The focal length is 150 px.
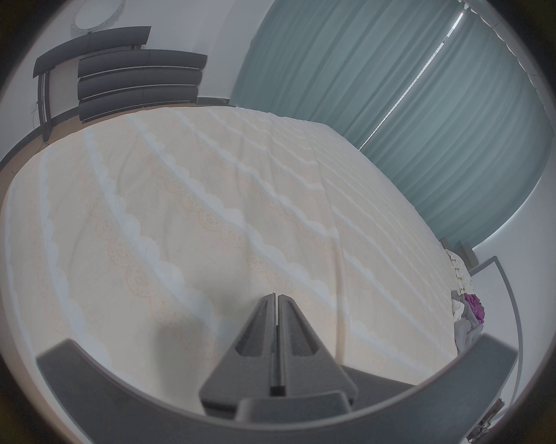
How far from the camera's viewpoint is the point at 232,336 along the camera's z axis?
8.5 centimetres

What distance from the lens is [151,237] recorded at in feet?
0.32

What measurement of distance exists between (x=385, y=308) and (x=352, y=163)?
538 millimetres

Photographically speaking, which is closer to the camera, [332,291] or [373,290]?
[332,291]

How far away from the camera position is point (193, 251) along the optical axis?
0.357 ft

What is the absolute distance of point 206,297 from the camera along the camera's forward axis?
93 millimetres

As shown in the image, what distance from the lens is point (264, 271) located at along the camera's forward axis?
0.13m

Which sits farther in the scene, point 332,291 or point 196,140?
point 196,140

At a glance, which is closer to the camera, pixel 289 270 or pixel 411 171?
pixel 289 270

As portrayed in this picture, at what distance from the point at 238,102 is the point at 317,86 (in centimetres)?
113.0

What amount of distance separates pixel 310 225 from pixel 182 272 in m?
0.15

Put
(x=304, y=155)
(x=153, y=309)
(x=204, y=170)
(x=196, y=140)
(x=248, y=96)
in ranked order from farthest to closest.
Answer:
(x=248, y=96) > (x=304, y=155) > (x=196, y=140) > (x=204, y=170) > (x=153, y=309)

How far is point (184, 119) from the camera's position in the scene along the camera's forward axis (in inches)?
8.19

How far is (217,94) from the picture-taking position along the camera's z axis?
1.53m

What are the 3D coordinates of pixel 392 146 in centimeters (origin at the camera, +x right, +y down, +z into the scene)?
(96.6, -64.1, 98.5)

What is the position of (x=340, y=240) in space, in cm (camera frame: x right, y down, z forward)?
(8.6, 2.5, 19.7)

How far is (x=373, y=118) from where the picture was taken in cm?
96.9

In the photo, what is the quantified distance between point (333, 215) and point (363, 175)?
1.311 feet

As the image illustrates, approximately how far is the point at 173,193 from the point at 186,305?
4.17 inches

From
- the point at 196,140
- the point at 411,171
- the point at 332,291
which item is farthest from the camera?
the point at 411,171

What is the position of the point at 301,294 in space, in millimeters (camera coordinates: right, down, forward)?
(21, 66, 127)

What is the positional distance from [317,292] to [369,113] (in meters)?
1.49

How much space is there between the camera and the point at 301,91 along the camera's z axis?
1201 mm
